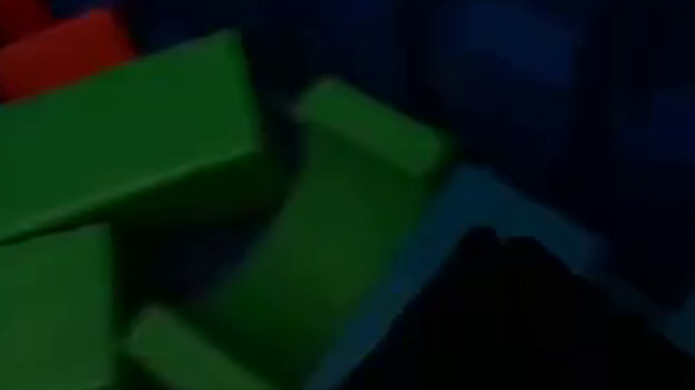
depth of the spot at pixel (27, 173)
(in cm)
Approximately 14.1 centimeters
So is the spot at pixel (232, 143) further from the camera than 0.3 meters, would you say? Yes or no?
No
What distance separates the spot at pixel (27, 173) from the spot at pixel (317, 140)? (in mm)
Approximately 51 millimeters
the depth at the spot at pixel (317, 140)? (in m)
Approximately 0.145 meters
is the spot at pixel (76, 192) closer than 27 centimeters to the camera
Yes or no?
Yes
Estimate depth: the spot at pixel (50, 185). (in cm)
Approximately 13.9 centimeters
